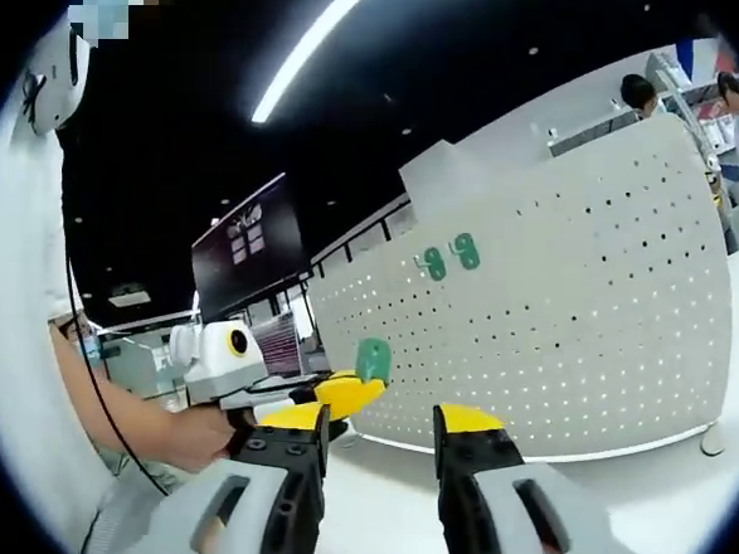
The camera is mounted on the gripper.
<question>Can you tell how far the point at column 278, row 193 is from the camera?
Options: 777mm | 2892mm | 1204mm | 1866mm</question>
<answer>777mm</answer>
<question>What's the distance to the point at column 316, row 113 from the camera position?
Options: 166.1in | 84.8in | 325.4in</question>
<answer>84.8in</answer>
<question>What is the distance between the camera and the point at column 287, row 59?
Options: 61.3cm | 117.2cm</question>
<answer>117.2cm</answer>
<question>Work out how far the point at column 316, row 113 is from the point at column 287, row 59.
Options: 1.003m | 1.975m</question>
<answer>1.003m</answer>
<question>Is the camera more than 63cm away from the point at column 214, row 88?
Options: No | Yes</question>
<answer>Yes</answer>
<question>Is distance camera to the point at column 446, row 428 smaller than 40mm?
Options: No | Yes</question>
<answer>No</answer>
